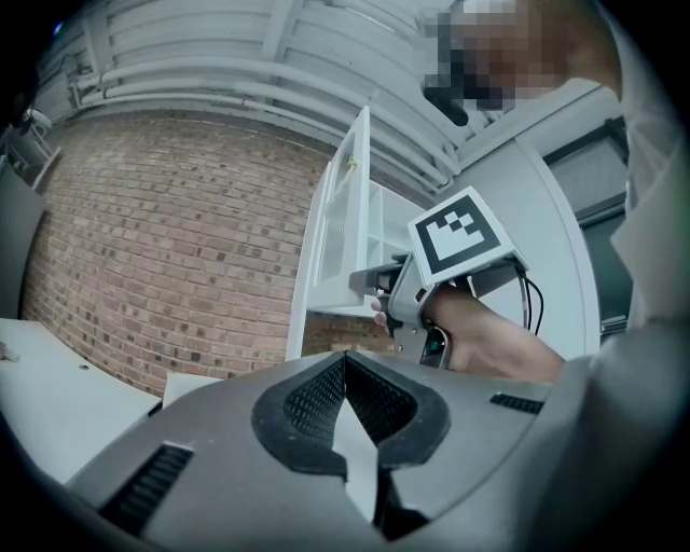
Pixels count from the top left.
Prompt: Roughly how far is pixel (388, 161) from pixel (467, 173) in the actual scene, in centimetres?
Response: 91.0

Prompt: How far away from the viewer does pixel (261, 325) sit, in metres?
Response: 0.680

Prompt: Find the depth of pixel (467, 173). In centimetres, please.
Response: 130.0

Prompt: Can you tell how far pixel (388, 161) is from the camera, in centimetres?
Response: 122.8

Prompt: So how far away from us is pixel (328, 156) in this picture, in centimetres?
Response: 108.5

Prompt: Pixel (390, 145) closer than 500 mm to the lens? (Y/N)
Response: N

